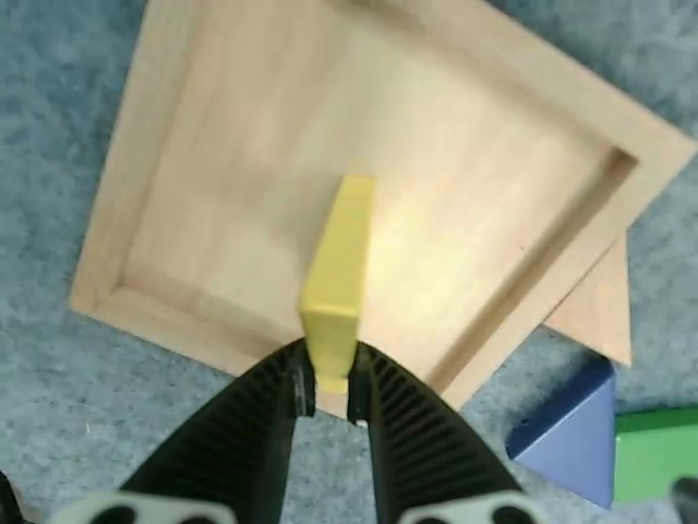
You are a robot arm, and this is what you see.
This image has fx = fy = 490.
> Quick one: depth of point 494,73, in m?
around 0.115 m
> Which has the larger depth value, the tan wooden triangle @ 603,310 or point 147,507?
the tan wooden triangle @ 603,310
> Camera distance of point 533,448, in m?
around 0.166 m
